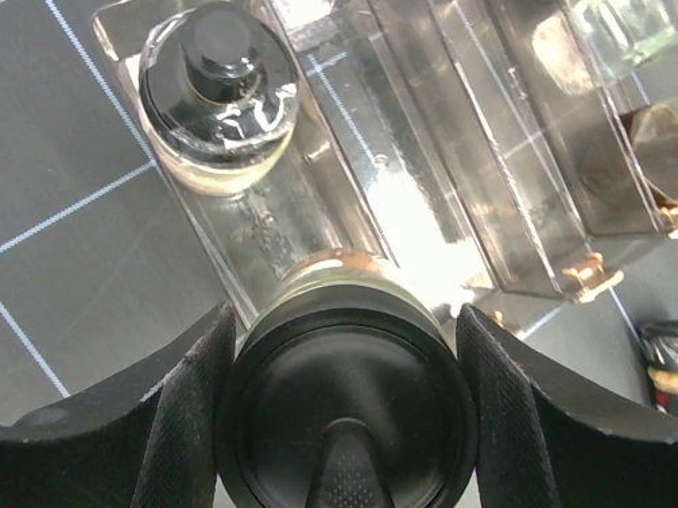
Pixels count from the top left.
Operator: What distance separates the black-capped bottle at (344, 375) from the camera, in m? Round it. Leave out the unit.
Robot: 0.11
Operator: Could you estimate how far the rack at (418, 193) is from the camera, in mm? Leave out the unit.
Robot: 330
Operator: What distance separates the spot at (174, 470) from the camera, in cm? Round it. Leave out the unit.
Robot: 9
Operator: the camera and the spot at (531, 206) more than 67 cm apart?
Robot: no
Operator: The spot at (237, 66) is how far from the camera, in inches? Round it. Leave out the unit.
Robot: 6
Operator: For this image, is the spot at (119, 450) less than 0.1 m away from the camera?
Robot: yes
